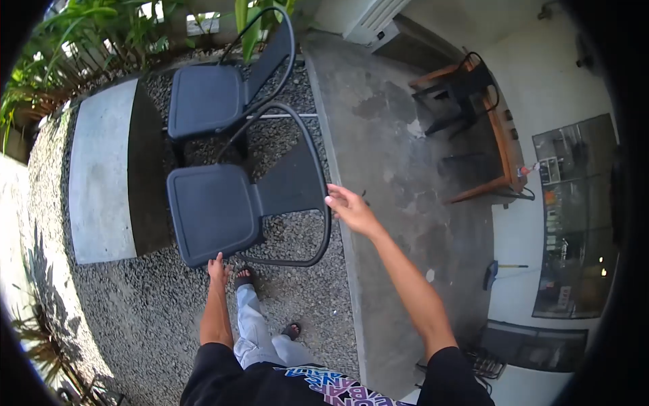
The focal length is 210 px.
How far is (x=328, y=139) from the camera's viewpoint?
1.275 m

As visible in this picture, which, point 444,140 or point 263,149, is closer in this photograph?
point 263,149

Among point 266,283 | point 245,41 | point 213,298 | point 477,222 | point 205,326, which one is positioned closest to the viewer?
point 205,326

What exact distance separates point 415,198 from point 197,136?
4.665 ft

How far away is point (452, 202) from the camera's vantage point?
155.7 cm

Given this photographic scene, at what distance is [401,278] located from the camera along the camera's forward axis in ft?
1.219

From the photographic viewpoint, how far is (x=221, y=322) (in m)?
0.374

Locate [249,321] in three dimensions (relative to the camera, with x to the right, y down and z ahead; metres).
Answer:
(-0.290, 0.482, 0.706)

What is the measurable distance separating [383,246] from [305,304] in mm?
1054

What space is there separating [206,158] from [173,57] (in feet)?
2.946

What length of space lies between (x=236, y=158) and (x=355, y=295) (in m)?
1.157

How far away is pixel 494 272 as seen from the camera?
6.291 feet

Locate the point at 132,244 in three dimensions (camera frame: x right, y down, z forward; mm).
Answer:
(-684, 159, 497)

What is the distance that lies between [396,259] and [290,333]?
42.33 inches

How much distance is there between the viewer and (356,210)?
1.387ft

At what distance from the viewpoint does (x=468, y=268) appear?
1.704 metres

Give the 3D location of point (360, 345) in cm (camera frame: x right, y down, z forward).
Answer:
(28.7, 104.6, 126.6)

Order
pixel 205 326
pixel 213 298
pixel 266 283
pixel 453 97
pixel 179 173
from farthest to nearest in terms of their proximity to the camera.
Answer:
pixel 453 97, pixel 266 283, pixel 179 173, pixel 213 298, pixel 205 326

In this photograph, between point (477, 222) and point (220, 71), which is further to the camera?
point (477, 222)

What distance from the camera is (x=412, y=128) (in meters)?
1.525

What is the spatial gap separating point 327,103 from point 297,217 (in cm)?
75.9

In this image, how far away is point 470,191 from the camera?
4.634 ft

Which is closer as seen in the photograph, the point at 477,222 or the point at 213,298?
the point at 213,298
